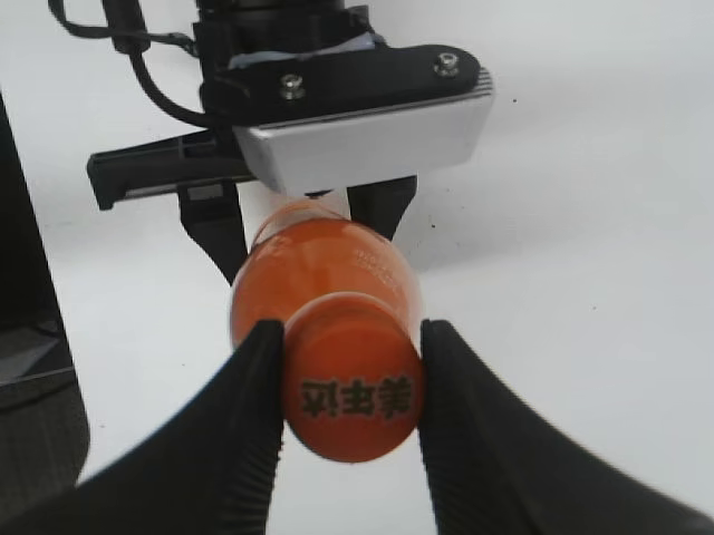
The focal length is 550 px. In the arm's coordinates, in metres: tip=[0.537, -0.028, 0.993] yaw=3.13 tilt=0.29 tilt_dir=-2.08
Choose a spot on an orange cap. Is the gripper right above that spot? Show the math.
Orange cap: pixel (351, 391)
Where the gripper would land: (354, 362)
Offset right in the picture ~ -0.003 m
Offset up in the picture ~ -0.002 m
Picture right, in the arm's axes = (cos(yaw), sin(yaw)) = (cos(3.13), sin(3.13)) = (-1.000, 0.012)
Picture up, in the arm's axes = (-sin(yaw), cos(yaw)) = (-0.012, -1.000)
Move = offset right * picture right + offset up * picture up = -0.003 * (-1.000, 0.012) + (-0.002) * (-0.012, -1.000) = (0.003, 0.002) m
New position = tip + move = (0.537, -0.028) + (0.003, 0.002) = (0.540, -0.026) m
Distance to move = sqrt(0.003**2 + 0.002**2) = 0.004 m
Lined up (within 0.02 m)? 0.004 < 0.02, so yes
